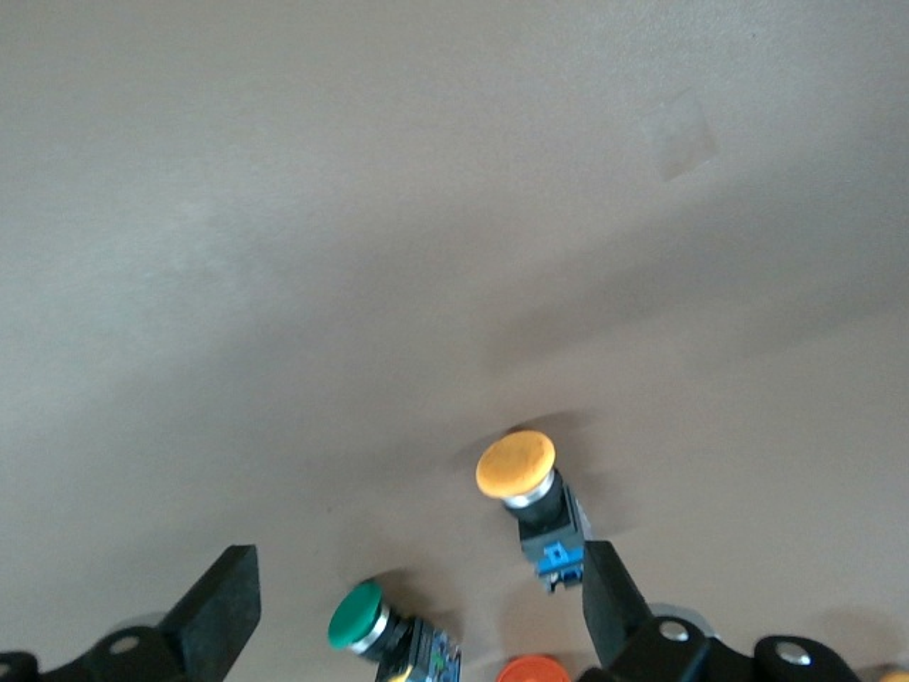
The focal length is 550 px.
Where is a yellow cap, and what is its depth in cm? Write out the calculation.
Location: (519, 461)
Endpoints: (480, 488), (550, 441)
Size in the image = √((550 - 480)² + (488 - 441)²) = 84 px
Real size ≈ 3.8 cm
Depth = focal length · real size / size in the image = 550 · 3.8 / 84 = 24.9 cm
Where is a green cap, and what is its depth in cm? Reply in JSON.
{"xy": [355, 617], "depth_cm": 29.9}
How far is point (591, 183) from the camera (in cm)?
23.2
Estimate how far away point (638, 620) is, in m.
0.11
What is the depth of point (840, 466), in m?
0.27
